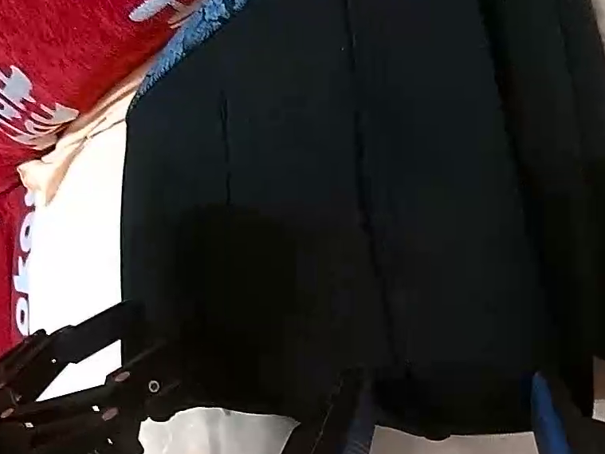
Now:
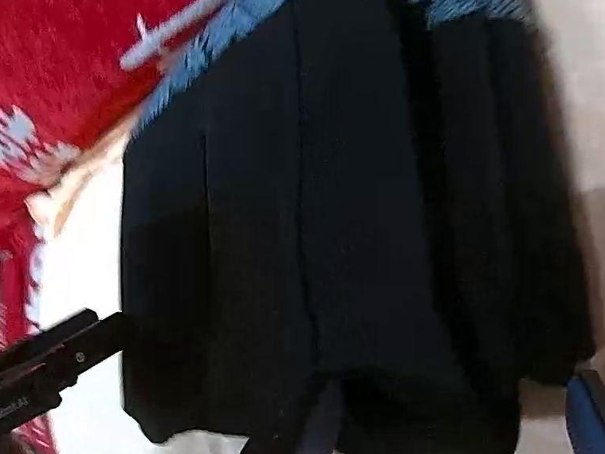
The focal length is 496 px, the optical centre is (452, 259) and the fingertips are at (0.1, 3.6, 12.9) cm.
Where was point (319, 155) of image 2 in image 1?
[375, 108]
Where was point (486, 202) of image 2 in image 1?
[560, 167]
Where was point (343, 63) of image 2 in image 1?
[404, 10]
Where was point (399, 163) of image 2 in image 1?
[473, 119]
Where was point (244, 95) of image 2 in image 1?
[272, 51]
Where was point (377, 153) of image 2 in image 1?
[446, 108]
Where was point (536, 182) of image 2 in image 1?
out of view
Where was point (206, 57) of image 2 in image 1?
[227, 8]
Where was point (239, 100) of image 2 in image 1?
[266, 56]
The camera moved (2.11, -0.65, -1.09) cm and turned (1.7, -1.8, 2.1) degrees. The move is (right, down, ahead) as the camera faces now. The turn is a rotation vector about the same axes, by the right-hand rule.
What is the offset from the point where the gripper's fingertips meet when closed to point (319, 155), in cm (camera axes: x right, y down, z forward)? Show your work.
In image 1: (375, 108)
Lens distortion: small
Corrected for the turn = (375, 108) rotated by (-1.7, 1.8, -2.1) degrees = (386, 127)
Parallax in x = 386 - 319 = 67 px
Pixels from centre = 386 - 452 = -66 px
Depth = (focal length · move right - pixels from centre · move ahead) / parallax = (496 · 2.11 - (-66) · (-1.09)) / 67 = (1046.56 - 71.94) / 67 = 974.62 / 67 = 14.5 cm
Right of the camera ≈ -4.1 cm
Down from the camera ≈ -3.2 cm
Offset = (right, down, depth) - fingertips = (-4.1, -3.2, 14.5) - (0.1, 3.6, 12.9) = (-4.2, -6.8, 1.6) cm
Between the fingers? no
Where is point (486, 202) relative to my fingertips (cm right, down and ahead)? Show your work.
In image 1: (560, 167)
Lens distortion: small
Corrected for the turn = (560, 167) rotated by (-1.7, 1.8, -2.1) degrees = (573, 177)
Parallax in x = 573 - 486 = 87 px
Pixels from centre = 573 - 452 = 121 px
Depth = (focal length · move right - pixels from centre · move ahead) / parallax = (496 · 2.11 - 121 · (-1.09)) / 87 = (1046.56 - (-131.89)) / 87 = 1178.45 / 87 = 13.5 cm
Right of the camera = (x - centre x) · depth / focal length = (486 - 452) · 13.5 / 496 = 0.9 cm
Down from the camera = (y - centre y) · depth / focal length = (202 - 259) · 13.5 / 496 = -1.6 cm
Offset = (right, down, depth) - fingertips = (0.9, -1.6, 13.5) - (0.1, 3.6, 12.9) = (0.8, -5.2, 0.6) cm
Between the fingers? no
